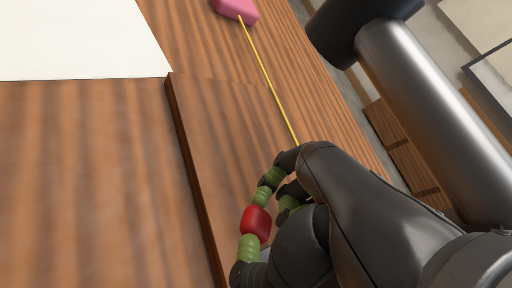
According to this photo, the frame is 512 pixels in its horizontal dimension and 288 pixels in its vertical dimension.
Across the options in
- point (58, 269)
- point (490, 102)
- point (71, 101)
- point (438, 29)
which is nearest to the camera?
point (58, 269)

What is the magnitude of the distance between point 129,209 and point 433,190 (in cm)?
354.9

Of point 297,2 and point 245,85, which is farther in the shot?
point 297,2

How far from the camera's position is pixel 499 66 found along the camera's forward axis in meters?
2.436

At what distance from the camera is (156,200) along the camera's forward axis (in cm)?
35.8

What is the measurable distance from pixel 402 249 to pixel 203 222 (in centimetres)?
34.9

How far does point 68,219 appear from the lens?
28.6cm

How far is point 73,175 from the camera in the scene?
311 millimetres

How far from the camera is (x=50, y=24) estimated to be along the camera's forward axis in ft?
1.289

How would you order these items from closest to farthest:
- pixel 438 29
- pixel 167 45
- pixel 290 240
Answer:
pixel 290 240
pixel 167 45
pixel 438 29

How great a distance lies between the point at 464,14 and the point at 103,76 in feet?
12.725

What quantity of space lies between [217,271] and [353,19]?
1.350ft

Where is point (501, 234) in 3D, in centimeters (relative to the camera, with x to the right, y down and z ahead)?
(6.3, 2.3, 5.5)

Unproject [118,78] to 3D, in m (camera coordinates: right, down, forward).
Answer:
(-0.269, -0.128, 0.421)

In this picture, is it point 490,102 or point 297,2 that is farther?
point 297,2

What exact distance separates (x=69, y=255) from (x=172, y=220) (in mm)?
130

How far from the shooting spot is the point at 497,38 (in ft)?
7.989

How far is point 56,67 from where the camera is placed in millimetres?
364

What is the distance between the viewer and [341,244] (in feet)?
0.247

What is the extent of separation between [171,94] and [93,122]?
0.477ft

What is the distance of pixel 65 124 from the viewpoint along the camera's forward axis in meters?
0.335

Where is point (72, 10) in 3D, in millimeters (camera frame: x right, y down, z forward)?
(-369, -268, 432)

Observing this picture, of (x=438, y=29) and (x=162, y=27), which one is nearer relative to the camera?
(x=162, y=27)
